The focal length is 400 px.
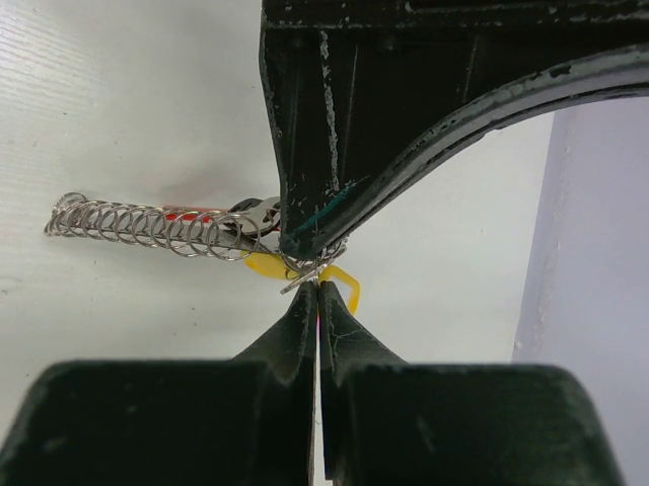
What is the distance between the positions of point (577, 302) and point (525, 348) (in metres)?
0.11

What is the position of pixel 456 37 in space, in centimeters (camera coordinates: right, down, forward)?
(3.1, -4.8, 9.1)

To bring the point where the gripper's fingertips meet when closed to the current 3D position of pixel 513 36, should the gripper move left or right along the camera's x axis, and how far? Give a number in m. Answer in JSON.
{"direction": "right", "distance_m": 0.042}

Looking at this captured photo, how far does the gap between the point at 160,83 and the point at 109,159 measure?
58 mm

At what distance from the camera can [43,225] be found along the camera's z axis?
0.718 ft

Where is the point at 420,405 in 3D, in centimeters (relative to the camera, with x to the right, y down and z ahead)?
(0.8, 1.3, 3.2)

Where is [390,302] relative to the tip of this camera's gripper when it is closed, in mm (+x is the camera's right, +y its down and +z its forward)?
(71, 44, 265)

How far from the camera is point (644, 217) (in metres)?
0.53

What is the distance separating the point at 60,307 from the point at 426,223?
1.127ft

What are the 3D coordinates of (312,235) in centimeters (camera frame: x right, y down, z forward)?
(-0.4, -0.3, 14.1)

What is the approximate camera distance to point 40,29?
8.16 inches

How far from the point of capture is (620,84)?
3.00 inches

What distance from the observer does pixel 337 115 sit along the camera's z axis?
0.12m

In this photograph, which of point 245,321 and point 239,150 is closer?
point 239,150

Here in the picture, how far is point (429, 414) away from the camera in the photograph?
0.03 meters

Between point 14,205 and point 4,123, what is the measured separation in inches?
1.67

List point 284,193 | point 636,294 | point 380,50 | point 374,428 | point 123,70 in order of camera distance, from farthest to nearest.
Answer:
point 636,294
point 123,70
point 284,193
point 380,50
point 374,428

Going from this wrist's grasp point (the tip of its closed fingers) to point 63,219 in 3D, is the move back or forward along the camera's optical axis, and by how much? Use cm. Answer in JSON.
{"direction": "forward", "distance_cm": 6.3}

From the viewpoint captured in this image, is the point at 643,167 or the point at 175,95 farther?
the point at 643,167

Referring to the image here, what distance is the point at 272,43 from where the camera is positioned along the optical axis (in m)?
0.12

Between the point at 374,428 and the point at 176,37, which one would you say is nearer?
the point at 374,428

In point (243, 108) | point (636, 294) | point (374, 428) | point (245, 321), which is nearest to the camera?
point (374, 428)

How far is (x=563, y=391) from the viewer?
0.03 m

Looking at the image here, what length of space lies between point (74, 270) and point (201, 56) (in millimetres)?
158

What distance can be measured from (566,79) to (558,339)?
626 mm

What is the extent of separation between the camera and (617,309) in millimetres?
541

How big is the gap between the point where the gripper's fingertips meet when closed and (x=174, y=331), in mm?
166
